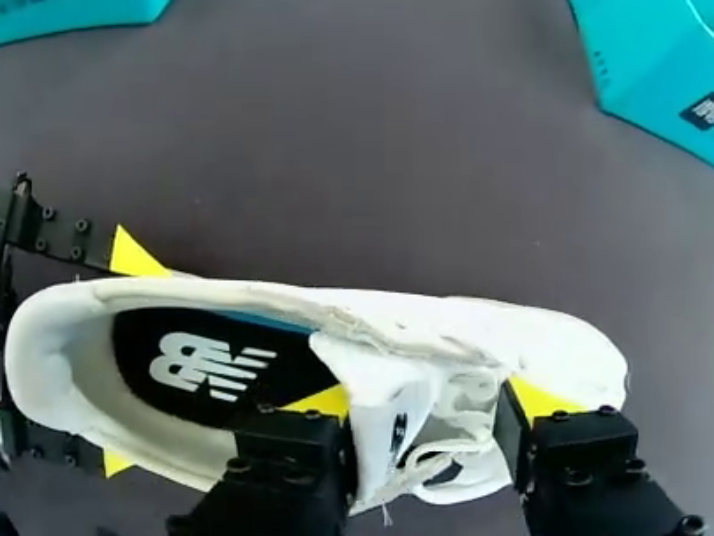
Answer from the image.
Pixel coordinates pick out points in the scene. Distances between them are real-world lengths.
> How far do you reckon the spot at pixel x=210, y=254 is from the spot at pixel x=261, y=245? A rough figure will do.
31 mm
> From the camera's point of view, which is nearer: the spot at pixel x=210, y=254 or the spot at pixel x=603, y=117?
the spot at pixel x=210, y=254
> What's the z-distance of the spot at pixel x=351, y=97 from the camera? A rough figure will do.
234 mm
